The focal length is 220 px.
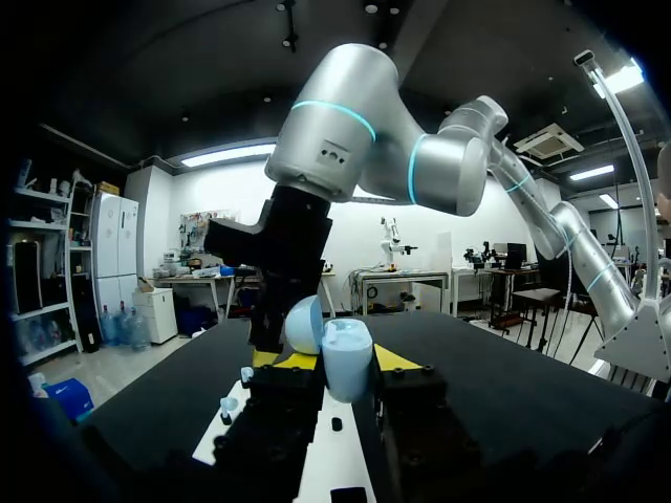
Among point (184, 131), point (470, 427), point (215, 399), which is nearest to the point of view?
point (470, 427)

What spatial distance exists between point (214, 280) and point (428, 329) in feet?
8.576

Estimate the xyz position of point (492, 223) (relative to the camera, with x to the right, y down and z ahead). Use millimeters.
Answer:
(2537, -722, 3350)

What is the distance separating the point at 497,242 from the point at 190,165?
17.385 feet

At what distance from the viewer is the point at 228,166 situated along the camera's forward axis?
2.920 meters

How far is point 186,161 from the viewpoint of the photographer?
2.362 m

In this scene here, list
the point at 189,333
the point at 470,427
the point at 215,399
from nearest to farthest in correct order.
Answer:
1. the point at 470,427
2. the point at 215,399
3. the point at 189,333

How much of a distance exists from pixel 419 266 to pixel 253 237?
10.493ft

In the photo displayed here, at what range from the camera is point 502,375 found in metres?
0.246

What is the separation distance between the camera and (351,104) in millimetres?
165

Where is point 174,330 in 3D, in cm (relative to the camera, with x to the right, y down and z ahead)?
(-220.2, 83.4, 201.7)

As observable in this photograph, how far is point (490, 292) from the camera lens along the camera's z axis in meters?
3.161

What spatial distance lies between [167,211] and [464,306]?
5330 mm

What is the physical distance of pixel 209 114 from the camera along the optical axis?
227.8cm

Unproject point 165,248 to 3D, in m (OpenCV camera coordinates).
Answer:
(-3.074, -0.248, 2.698)

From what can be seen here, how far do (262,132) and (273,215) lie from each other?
337.3cm

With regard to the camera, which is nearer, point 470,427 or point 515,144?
point 470,427

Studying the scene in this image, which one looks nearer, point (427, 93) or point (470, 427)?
point (470, 427)

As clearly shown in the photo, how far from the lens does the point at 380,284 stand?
10.374 feet

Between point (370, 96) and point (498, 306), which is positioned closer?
point (370, 96)

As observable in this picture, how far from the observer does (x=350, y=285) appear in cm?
294.8

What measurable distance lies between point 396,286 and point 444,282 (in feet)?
2.983

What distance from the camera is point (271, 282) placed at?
186mm
